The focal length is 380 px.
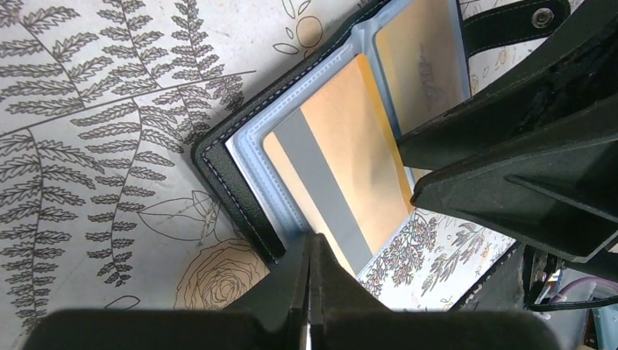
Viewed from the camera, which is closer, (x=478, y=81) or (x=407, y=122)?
(x=407, y=122)

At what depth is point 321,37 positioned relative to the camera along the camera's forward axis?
0.471 ft

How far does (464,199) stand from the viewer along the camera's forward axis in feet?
0.478

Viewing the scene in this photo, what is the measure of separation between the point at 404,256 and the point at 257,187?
0.394ft

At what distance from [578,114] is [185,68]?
0.436 ft

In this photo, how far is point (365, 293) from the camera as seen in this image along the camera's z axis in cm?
8.5

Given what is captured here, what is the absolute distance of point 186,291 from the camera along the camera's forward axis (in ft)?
0.406

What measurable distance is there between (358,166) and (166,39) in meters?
0.085

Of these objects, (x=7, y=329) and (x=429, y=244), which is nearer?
(x=7, y=329)

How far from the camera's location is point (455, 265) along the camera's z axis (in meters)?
0.259

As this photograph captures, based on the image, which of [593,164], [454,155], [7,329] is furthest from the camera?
[454,155]

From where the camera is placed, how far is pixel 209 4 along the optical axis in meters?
0.113

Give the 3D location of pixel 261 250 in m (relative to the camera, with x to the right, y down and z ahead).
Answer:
(-0.017, 0.027, 0.135)

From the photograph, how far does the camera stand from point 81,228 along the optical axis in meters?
0.100

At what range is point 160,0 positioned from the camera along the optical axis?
0.342ft

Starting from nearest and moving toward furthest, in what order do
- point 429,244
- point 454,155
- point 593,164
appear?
point 593,164
point 454,155
point 429,244

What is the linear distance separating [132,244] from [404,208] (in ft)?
0.409

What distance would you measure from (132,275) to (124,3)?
7.5 centimetres

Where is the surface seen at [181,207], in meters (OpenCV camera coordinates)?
(-0.040, 0.010, 0.118)

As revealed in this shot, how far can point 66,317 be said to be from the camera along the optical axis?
3.2 cm

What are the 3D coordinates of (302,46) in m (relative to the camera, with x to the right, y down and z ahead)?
(-0.002, -0.046, 0.139)

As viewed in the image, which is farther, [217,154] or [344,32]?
[344,32]

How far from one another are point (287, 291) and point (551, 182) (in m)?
0.117
